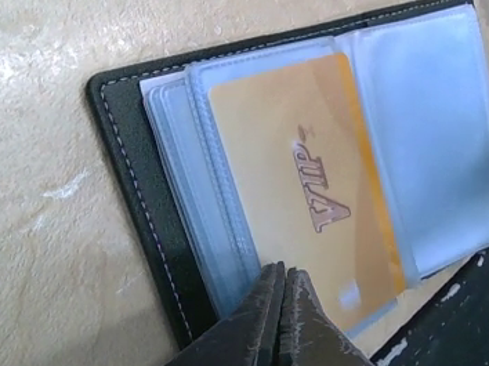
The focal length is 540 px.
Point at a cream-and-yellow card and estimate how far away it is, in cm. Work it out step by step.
Location: (292, 124)
Endpoints: (276, 69), (346, 329)
Span in pixels = sqrt((346 - 276)^2 + (329 - 69)^2) = 269 px
Real span: about 8.4 cm
Distance = focal length * real span / span in pixels = 540 * 8.4 / 269 = 16.9 cm
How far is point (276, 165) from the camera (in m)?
0.156
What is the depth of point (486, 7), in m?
0.255
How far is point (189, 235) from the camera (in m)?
0.145
